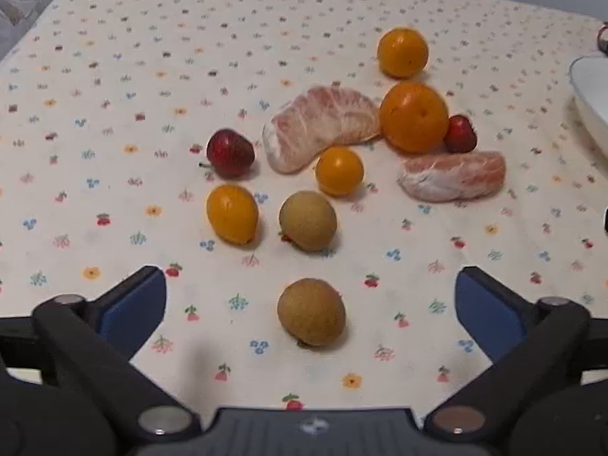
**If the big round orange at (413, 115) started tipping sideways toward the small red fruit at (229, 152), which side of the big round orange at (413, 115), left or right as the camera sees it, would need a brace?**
Left

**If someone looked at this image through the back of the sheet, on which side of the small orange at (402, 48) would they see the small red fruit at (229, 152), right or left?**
Right

